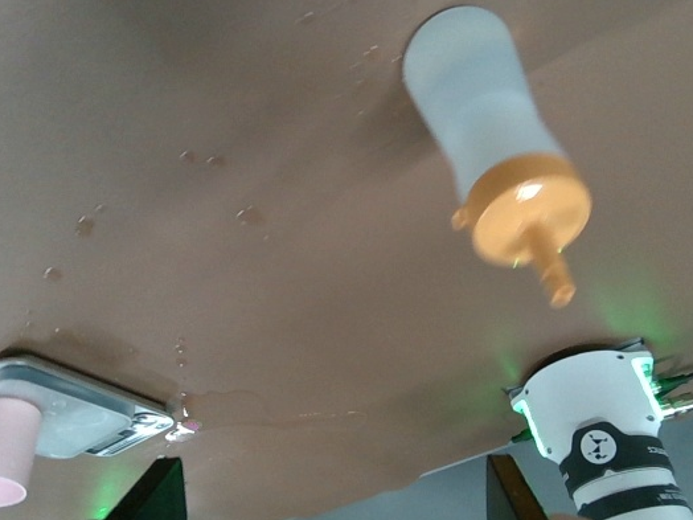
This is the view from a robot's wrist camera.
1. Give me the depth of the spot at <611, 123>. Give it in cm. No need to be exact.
It's roughly 38 cm from the lens.
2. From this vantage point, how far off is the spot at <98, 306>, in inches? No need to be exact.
The spot at <98, 306> sits about 19 in away.
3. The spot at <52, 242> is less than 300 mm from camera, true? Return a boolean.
false
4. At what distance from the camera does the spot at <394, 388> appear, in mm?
The camera is 657 mm from the spot at <394, 388>.
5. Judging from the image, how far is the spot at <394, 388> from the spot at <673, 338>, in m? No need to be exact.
Around 0.36 m, point to point.
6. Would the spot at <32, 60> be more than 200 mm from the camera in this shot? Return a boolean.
true
